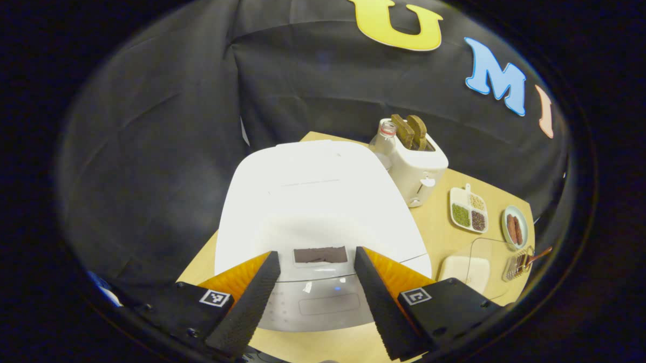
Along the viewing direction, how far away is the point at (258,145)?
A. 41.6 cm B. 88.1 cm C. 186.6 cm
B
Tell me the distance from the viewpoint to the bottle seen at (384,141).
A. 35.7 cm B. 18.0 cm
A
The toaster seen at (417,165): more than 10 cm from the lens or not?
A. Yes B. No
A
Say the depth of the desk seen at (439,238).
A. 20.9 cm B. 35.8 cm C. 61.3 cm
B
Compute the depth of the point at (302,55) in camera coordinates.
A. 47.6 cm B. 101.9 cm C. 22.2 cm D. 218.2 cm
A
